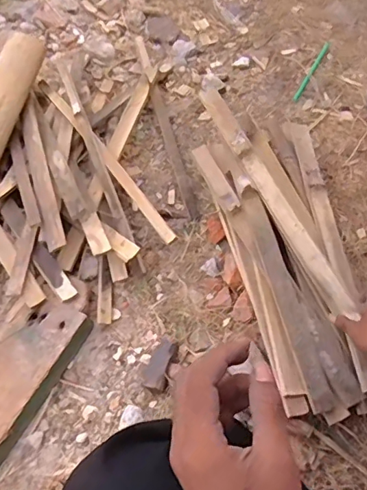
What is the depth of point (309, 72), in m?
1.123
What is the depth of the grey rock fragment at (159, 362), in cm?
77.4
